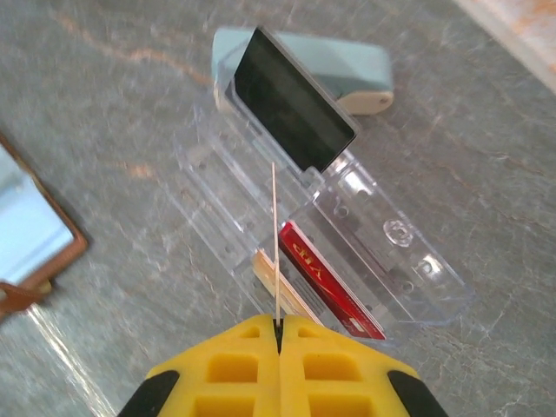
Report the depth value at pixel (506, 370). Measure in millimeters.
267 millimeters
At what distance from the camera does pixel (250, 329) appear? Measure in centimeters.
8.1 centimeters
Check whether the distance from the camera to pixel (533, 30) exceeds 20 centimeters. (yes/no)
yes
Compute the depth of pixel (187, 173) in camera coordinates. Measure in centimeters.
29.1 centimeters
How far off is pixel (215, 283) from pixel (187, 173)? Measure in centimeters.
9.6 centimeters
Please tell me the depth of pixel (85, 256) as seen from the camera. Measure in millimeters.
274 millimeters
